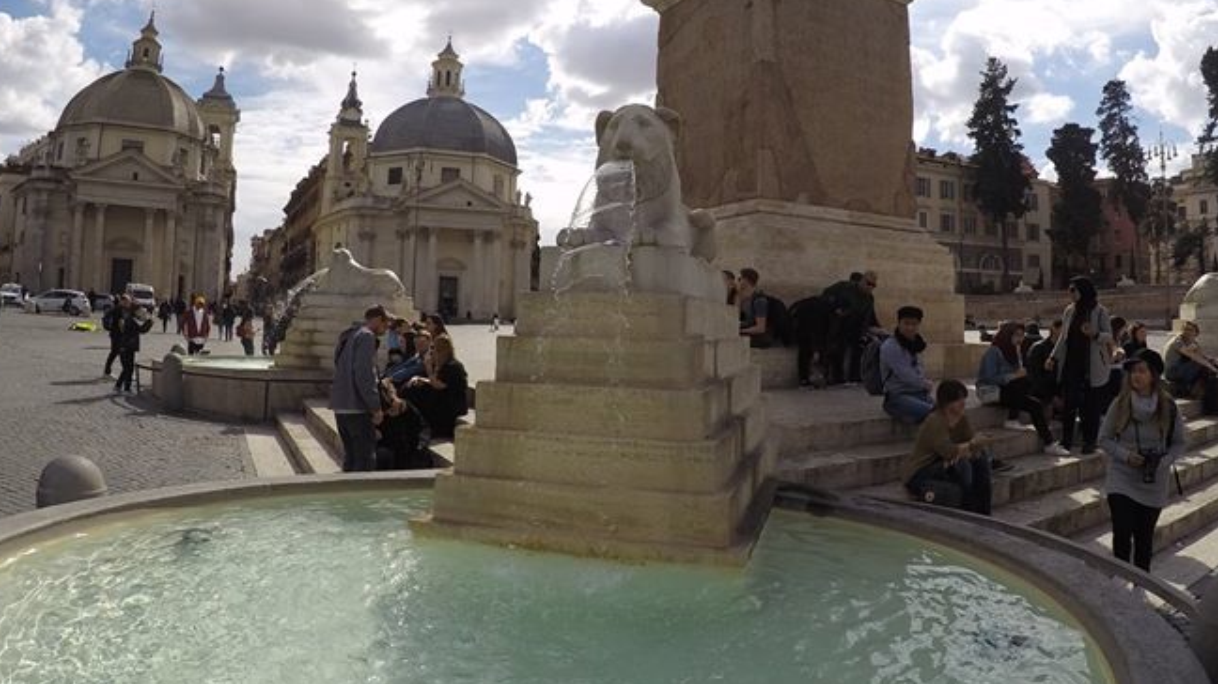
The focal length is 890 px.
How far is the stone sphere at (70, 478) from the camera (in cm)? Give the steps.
Edges: (35, 487), (106, 487)
Actual size ≈ 37.6 cm
Size in pixels = 106 − 35 = 71 px
Depth = focal length × actual size ÷ size in pixels = 890 × 37.6 ÷ 71 = 471.3 cm
